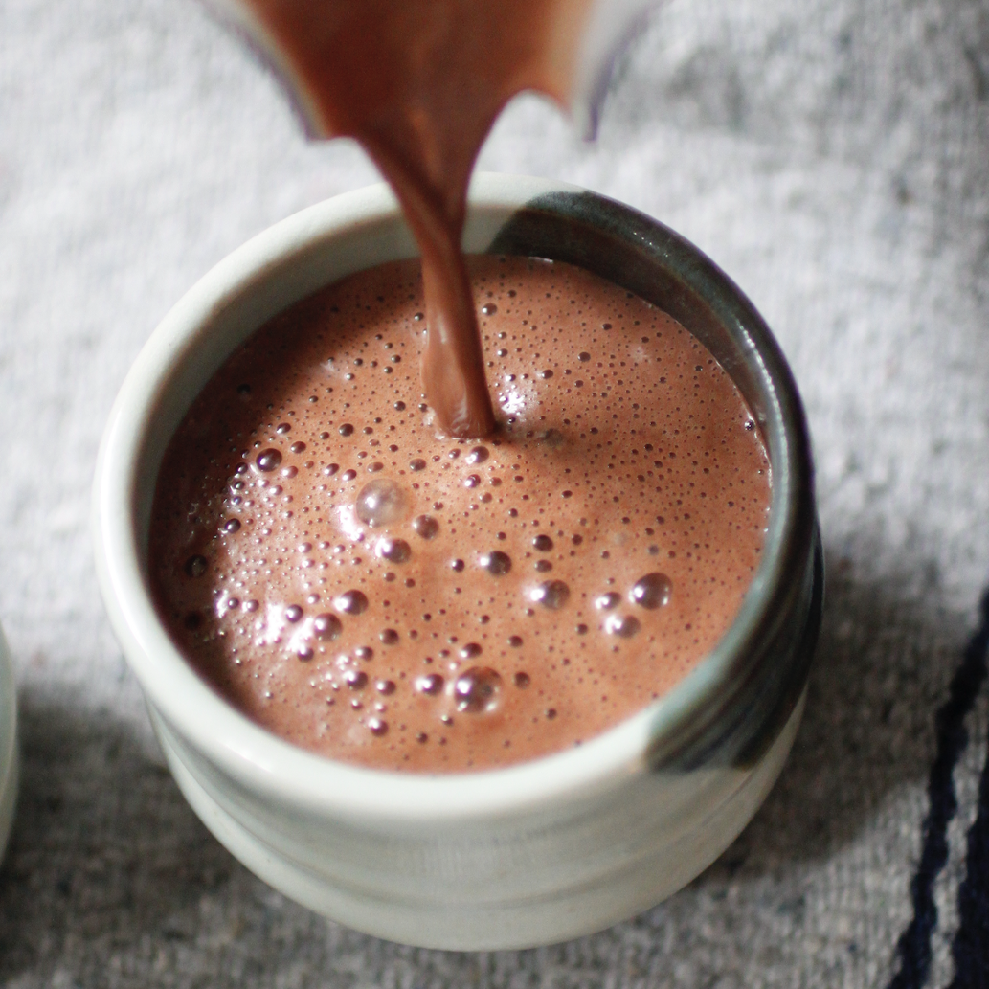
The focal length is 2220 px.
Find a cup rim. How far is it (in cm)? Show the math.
Position in the image: (381, 784)
Edges: (92, 516), (778, 596)
Size in the image = √((778 − 92)² + (596 − 516)²) = 691 px
Physical size ≈ 7.9 cm
Distance = focal length × physical size ÷ size in the image = 2220 × 7.9 ÷ 691 = 25.4 cm
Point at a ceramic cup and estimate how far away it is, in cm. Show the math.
Position in the image: (518, 812)
Edges: (363, 191), (555, 935)
Size in the image = √((555 − 363)² + (935 − 191)²) = 768 px
Physical size ≈ 9.1 cm
Distance = focal length × physical size ÷ size in the image = 2220 × 9.1 ÷ 768 = 26.3 cm
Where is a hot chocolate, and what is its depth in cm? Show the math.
Position in the image: (460, 530)
Edges: (155, 573), (766, 466)
Size in the image = √((766 − 155)² + (573 − 466)²) = 620 px
Physical size ≈ 7.8 cm
Distance = focal length × physical size ÷ size in the image = 2220 × 7.8 ÷ 620 = 27.9 cm
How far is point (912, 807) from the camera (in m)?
0.31
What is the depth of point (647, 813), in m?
0.25
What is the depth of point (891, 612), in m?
0.32
